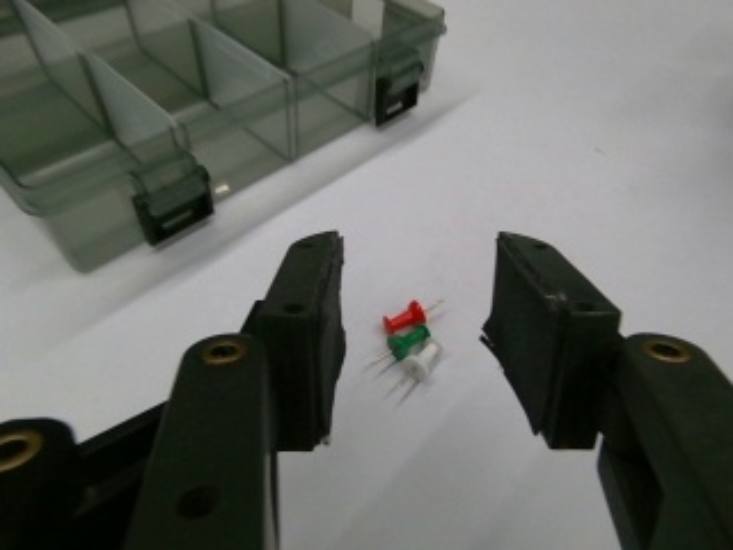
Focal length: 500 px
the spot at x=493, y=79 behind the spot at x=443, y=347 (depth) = 0.11 m
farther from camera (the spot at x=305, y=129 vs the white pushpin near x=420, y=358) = the spot at x=305, y=129
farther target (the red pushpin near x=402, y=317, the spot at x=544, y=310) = the red pushpin near x=402, y=317
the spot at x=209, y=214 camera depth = 0.19 m
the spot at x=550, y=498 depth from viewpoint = 0.14 m
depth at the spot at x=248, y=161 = 0.20 m
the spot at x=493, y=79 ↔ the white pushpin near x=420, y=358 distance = 0.19 m
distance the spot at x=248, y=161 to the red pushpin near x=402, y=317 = 0.09 m
